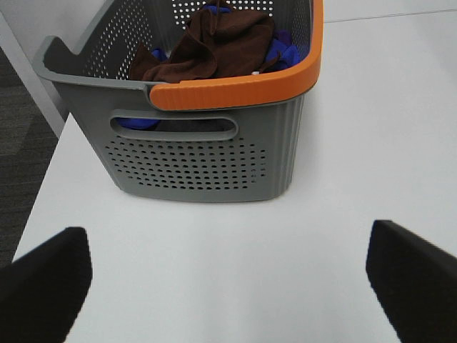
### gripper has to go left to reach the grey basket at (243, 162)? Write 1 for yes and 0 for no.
0

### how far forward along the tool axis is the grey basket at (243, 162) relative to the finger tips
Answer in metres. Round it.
0.24m

